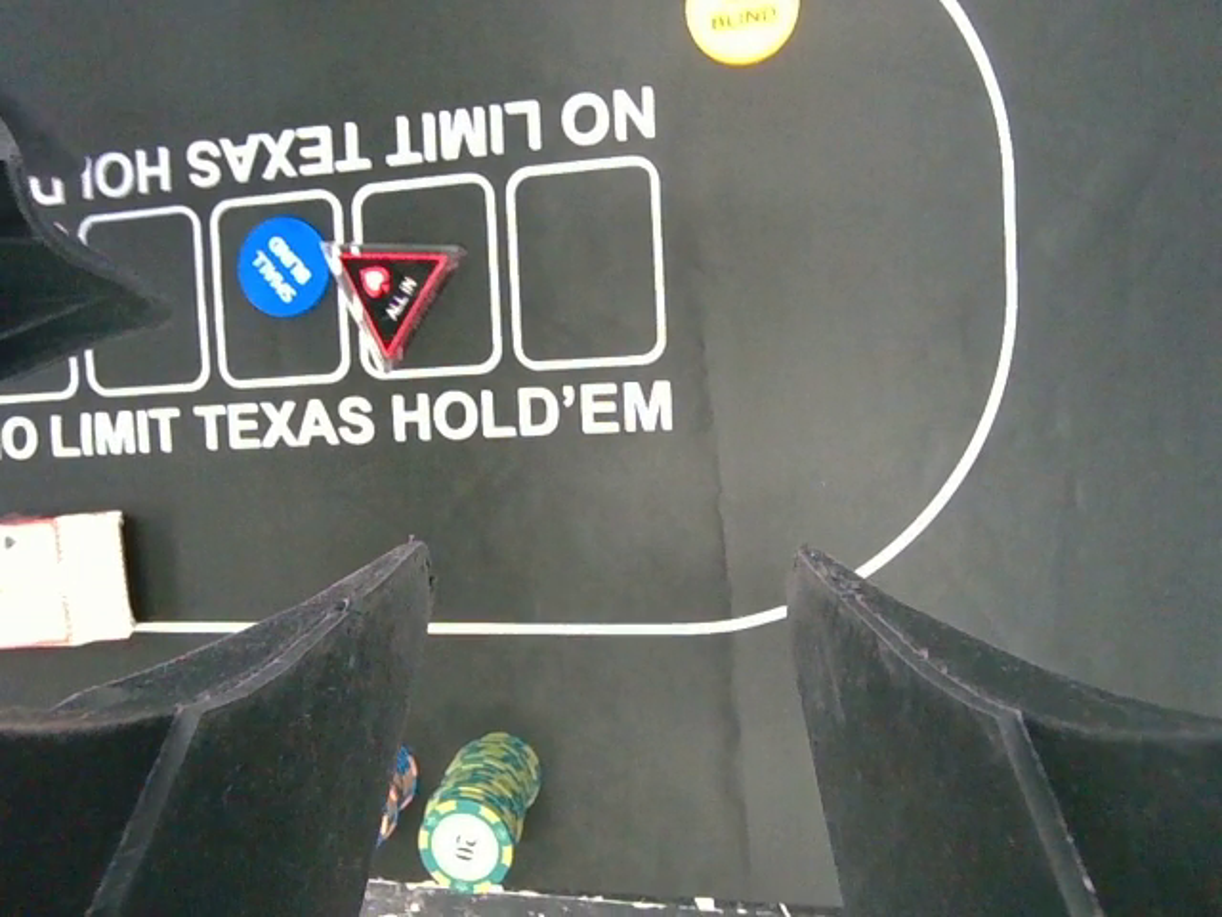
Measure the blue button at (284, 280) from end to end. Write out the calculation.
Physical size: about 4.9 cm
Edge pixels: (284, 216), (284, 316)
Size in the image = 316 - 216 = 100 px
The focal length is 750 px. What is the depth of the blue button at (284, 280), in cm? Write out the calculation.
Depth = focal length * physical size / size in the image = 750 * 4.9 / 100 = 36.8 cm
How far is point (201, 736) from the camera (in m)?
0.069
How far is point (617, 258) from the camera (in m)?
0.348
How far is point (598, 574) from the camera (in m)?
0.357
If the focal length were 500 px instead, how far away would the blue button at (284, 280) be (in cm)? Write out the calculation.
Depth = focal length * physical size / size in the image = 500 * 4.9 / 100 = 24.5 cm
